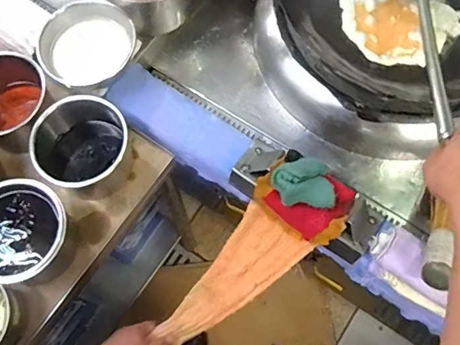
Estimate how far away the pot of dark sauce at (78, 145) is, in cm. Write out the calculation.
Opposite edges: (28, 146), (129, 146)
Real size ≈ 17.6 cm
Size in pixels = 129 - 28 = 101 px
Focal length ≈ 460 px
Distance = focal length · real size / size in pixels = 460 · 17.6 / 101 = 80.2 cm
